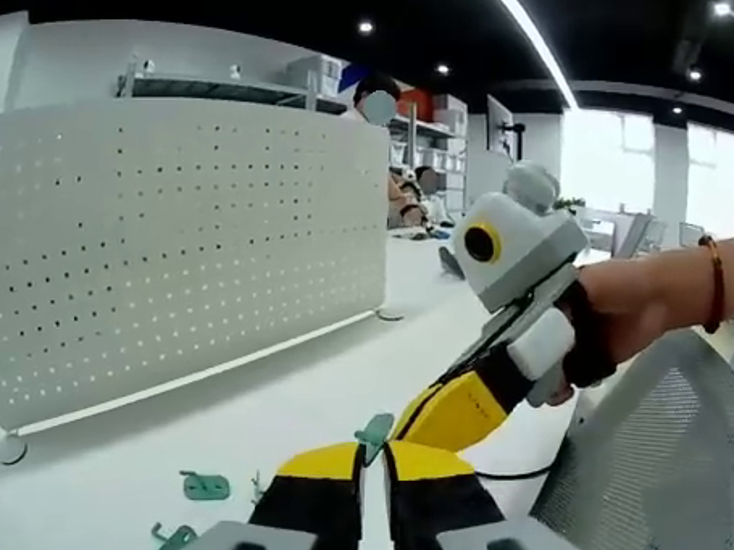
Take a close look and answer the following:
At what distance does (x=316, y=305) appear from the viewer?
574 millimetres

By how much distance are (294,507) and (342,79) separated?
3.627m

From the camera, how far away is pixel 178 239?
0.375 metres

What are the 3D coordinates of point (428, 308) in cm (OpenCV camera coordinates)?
(13.2, 7.3, 72.3)

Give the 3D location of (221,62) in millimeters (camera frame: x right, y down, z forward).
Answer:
(-1309, -1932, 2444)

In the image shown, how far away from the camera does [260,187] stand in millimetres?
448

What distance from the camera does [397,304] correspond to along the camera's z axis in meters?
0.755

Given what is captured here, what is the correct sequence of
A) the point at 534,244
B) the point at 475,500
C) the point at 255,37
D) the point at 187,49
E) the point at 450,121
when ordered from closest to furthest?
the point at 475,500 → the point at 534,244 → the point at 187,49 → the point at 255,37 → the point at 450,121

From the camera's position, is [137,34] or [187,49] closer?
[137,34]

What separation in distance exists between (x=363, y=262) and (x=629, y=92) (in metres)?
5.254

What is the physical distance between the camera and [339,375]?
462 mm

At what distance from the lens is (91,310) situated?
0.981 ft

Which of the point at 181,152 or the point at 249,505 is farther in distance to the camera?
the point at 181,152

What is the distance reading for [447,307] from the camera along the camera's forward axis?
734mm

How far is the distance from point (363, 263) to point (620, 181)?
17.039 feet

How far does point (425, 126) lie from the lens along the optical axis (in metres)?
3.911

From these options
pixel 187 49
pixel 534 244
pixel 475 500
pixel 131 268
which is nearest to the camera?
pixel 475 500

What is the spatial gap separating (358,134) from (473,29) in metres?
3.716

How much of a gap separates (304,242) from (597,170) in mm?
5334

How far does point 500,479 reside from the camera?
0.869 feet

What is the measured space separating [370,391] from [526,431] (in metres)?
0.204

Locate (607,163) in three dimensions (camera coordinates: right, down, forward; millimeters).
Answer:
(3625, -1700, 4016)
